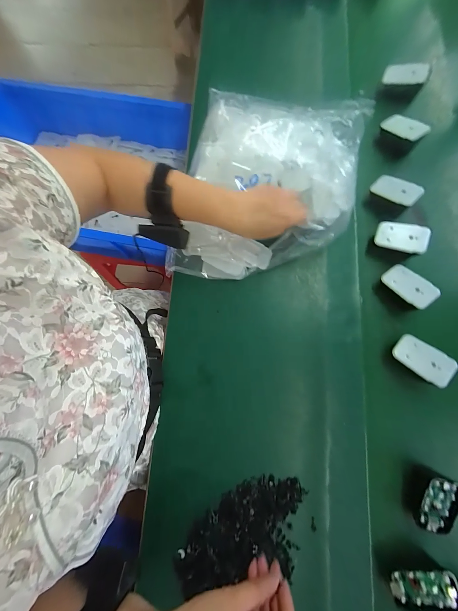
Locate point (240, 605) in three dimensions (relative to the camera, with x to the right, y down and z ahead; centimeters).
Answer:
(1.1, 28.8, 23.3)

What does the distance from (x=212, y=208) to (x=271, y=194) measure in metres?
0.079

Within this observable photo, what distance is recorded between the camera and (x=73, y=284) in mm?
195

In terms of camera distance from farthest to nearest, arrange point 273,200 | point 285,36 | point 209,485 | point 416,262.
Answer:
1. point 285,36
2. point 416,262
3. point 209,485
4. point 273,200

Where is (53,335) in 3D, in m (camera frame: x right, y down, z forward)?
(-0.134, 0.023, 0.186)

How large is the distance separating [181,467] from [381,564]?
0.277 metres

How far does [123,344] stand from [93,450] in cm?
8.5

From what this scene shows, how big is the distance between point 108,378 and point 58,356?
41mm

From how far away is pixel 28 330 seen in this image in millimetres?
172

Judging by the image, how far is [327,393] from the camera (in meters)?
0.357

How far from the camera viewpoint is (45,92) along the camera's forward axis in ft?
2.015

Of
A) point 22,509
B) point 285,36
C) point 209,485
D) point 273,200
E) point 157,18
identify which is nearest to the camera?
point 22,509

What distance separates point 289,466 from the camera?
336 mm

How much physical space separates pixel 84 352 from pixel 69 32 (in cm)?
223.3

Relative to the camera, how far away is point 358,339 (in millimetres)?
364

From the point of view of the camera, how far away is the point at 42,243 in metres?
0.173

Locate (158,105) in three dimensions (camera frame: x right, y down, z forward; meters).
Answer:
(-0.176, -0.499, 0.607)

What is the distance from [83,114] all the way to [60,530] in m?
0.862

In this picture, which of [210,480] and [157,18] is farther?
[157,18]

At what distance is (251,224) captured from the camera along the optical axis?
0.321 meters

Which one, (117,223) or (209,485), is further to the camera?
(117,223)

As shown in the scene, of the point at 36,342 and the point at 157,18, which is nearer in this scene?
the point at 36,342

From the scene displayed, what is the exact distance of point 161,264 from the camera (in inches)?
25.24
